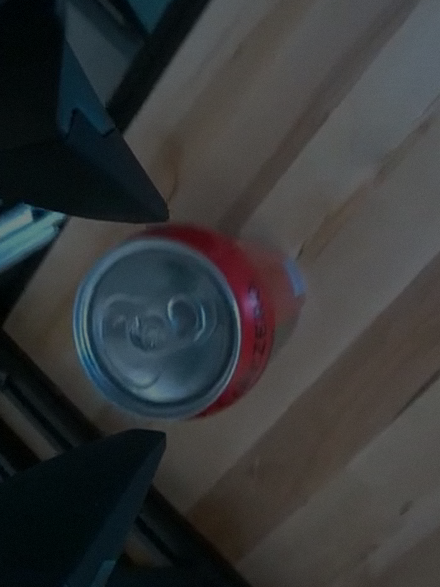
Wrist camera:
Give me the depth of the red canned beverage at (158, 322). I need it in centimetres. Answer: Roughly 12.1 cm.
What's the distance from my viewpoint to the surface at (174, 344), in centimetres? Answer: It's roughly 12.1 cm from the lens.
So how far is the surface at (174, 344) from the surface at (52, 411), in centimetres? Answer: 19.4 cm or so.
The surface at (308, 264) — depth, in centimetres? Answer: 22.6 cm or so.
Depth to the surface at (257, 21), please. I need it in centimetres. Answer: 22.4 cm or so.
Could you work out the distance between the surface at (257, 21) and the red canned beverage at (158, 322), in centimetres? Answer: ~19.1 cm
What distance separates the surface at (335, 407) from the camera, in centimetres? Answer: Close to 22.9 cm.
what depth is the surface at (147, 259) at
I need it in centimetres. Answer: Roughly 12.1 cm.
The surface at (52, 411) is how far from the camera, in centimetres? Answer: Roughly 27.5 cm.
